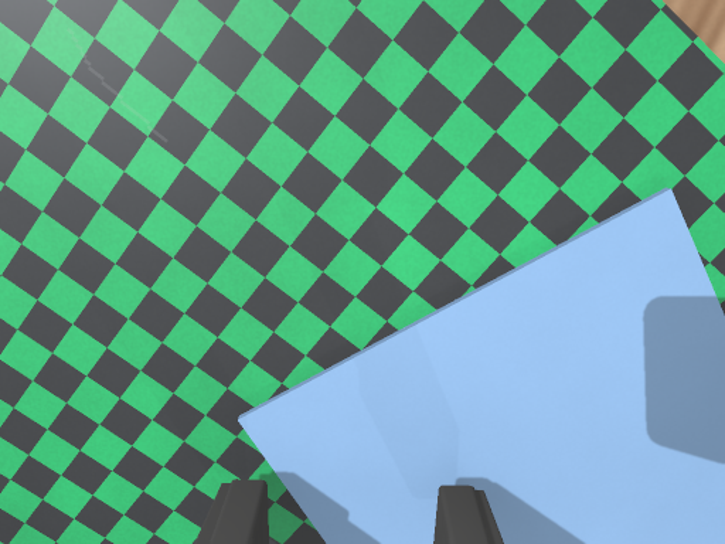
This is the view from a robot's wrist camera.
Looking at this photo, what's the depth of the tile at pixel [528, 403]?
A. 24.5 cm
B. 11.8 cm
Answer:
B
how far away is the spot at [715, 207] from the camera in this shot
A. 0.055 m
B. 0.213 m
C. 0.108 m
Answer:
C
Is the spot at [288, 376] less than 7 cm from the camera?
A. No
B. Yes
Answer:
A
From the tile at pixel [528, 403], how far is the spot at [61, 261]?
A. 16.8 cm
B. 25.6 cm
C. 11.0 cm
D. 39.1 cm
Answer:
C
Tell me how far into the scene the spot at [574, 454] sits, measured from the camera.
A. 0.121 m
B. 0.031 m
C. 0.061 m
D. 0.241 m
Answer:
A
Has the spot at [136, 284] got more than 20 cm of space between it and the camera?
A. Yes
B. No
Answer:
B
